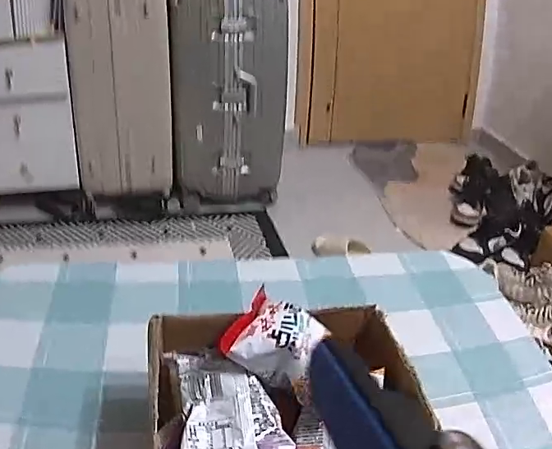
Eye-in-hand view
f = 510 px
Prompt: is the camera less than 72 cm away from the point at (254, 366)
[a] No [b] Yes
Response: b

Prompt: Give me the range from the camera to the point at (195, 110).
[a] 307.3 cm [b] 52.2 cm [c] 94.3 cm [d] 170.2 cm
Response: d

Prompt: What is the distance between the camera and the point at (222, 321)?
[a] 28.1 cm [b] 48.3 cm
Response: b

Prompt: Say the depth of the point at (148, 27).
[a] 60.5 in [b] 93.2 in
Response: a

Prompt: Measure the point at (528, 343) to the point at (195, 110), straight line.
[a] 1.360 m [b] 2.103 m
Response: a

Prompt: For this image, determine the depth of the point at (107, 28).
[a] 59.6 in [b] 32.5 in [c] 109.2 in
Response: a

